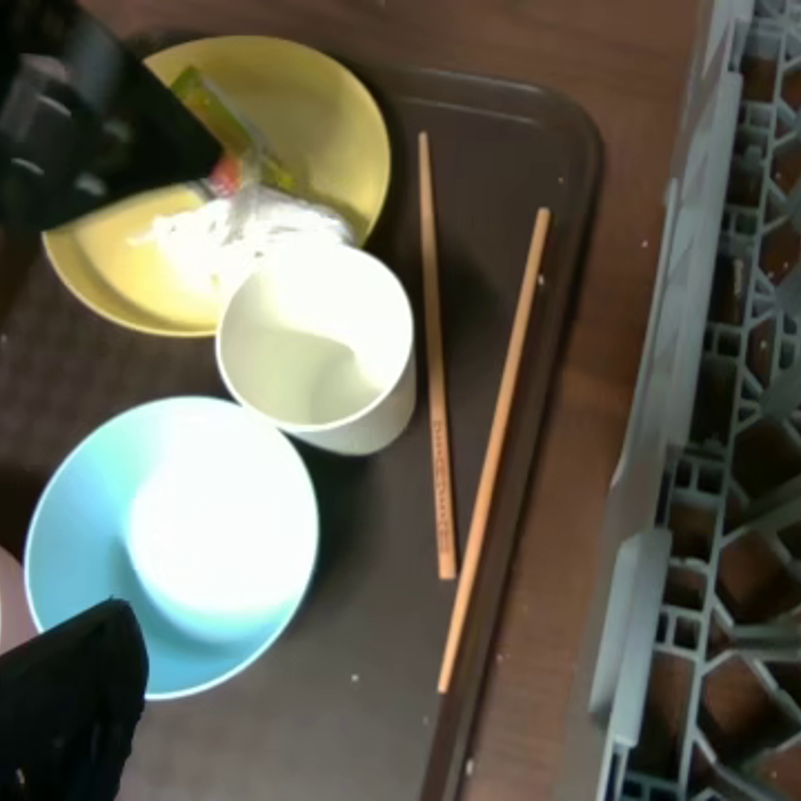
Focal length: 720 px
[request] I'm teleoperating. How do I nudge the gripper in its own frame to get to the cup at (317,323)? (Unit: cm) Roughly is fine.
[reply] The gripper should go 8 centimetres left, 4 centimetres down and 24 centimetres forward.
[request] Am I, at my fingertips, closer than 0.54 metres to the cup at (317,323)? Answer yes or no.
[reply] yes
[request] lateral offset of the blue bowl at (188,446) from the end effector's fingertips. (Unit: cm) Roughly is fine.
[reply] Close to 14 centimetres left.
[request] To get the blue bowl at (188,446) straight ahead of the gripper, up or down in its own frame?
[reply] Shift down.
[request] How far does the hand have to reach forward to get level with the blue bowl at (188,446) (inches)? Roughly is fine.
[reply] 8 inches in the pointing direction.
